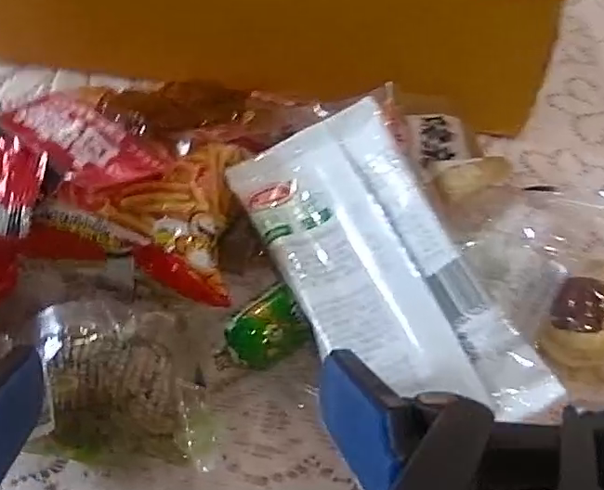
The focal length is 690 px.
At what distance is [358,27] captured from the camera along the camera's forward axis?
295mm

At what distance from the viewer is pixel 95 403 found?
0.659ft

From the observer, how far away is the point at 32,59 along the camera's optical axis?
1.116 ft

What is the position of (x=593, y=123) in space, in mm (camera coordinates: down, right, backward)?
(-62, 159, -348)

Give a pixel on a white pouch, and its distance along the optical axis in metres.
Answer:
[381, 260], 0.228 metres

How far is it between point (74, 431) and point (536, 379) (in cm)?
14.0

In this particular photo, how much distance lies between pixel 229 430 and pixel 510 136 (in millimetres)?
202

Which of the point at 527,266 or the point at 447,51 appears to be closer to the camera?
the point at 527,266

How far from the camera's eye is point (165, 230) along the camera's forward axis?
0.234m

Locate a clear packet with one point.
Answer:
(116,390)

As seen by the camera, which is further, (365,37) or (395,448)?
(365,37)

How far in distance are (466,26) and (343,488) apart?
194mm

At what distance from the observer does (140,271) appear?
23.6cm

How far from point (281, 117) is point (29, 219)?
0.414ft

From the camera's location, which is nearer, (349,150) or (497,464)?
(497,464)

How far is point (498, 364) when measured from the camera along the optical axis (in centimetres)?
20.0

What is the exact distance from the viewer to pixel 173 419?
0.209 m

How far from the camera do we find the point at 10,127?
237 mm

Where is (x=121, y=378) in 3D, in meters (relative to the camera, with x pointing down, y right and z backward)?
(0.041, -0.054, -0.205)
